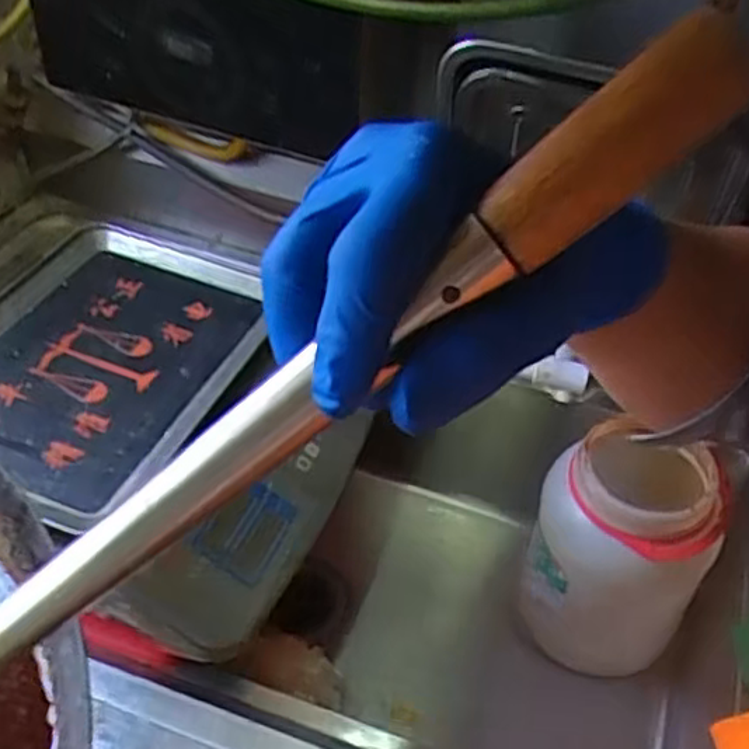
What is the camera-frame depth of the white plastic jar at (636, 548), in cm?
88.2
